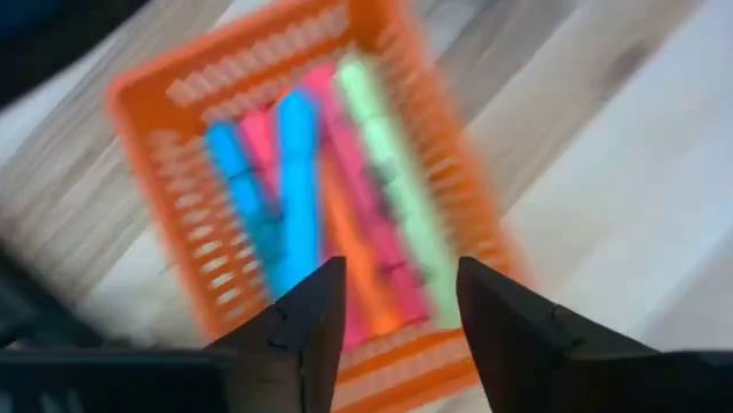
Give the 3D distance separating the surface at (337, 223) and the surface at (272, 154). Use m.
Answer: Somewhere around 0.041 meters.
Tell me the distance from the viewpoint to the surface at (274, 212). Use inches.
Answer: I'd say 6.4 inches.
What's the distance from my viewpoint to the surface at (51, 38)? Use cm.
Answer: The depth is 19.6 centimeters.
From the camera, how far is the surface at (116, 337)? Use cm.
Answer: Its depth is about 19.7 centimeters.
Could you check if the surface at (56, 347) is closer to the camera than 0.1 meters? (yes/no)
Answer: No
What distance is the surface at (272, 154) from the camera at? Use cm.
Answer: Around 16.1 centimeters.
